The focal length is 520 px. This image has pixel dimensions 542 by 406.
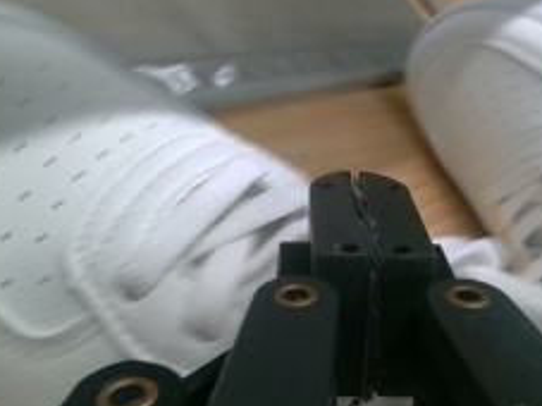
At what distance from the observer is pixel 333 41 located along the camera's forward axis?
0.309 meters

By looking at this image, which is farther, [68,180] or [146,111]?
[146,111]

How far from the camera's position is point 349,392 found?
87mm

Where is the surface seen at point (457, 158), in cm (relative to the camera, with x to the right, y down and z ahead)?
(9.9, -2.3, 26.9)

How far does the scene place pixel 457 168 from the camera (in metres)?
0.272

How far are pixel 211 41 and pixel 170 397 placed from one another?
0.223m

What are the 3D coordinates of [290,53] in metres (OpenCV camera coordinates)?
(0.011, -0.080, 0.283)

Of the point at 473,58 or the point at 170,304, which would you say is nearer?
the point at 170,304

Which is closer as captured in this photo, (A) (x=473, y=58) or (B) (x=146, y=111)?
(B) (x=146, y=111)

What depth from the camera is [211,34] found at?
0.858 feet

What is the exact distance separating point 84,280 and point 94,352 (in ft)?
0.052

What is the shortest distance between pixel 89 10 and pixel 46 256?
15.0cm

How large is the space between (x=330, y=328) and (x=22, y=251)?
0.080m

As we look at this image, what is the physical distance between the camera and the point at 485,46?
0.245 meters

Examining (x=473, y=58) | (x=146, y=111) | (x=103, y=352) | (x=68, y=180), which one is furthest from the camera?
(x=473, y=58)

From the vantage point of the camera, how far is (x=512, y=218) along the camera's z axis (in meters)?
0.245

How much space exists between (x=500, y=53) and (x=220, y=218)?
0.596 ft

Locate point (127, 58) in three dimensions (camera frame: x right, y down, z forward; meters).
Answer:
(-0.060, -0.061, 0.228)

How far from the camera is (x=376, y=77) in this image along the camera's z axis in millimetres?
309

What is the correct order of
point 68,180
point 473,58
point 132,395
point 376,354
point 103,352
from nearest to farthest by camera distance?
point 132,395 < point 376,354 < point 103,352 < point 68,180 < point 473,58

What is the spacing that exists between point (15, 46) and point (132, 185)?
0.182 feet

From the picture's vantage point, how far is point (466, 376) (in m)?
0.060

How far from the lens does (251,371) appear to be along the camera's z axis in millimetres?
61
